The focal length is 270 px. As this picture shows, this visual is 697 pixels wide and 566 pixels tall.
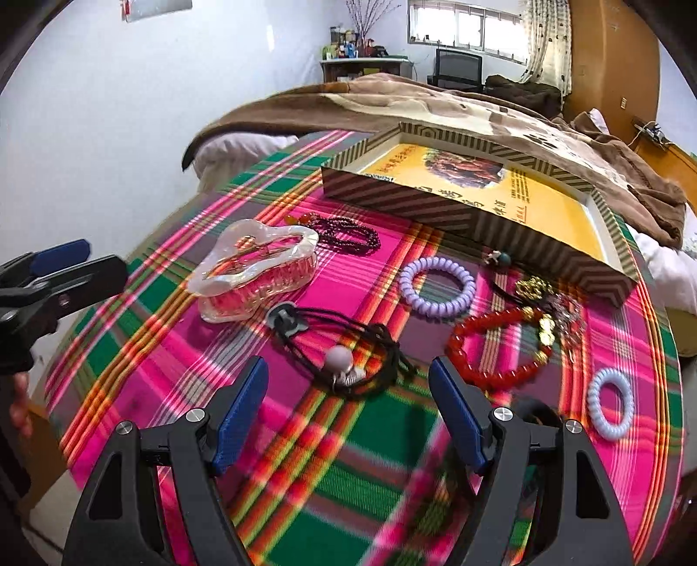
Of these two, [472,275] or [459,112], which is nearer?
[472,275]

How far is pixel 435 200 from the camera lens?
0.201 metres

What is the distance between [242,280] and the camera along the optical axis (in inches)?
5.72

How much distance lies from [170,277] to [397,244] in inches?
7.83

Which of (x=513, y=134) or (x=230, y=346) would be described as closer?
(x=230, y=346)

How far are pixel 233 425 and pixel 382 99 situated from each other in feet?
2.935

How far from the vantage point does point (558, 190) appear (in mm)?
283

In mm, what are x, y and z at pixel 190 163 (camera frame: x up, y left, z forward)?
(392, 472, 642)

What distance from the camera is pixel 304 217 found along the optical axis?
240 millimetres

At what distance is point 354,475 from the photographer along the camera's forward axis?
0.345ft

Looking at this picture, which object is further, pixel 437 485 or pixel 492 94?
pixel 492 94

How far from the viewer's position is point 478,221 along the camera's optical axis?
192mm

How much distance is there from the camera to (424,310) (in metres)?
0.162

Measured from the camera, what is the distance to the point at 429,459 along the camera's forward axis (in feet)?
0.354

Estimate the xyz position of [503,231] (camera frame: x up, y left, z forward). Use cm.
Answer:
(4.9, -12.6, 18.4)

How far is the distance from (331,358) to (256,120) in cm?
64.7

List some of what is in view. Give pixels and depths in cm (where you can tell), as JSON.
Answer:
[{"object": "black cord", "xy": [344, 343]}, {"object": "box", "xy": [471, 213], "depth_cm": 19.1}]

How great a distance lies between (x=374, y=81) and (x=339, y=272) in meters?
1.021
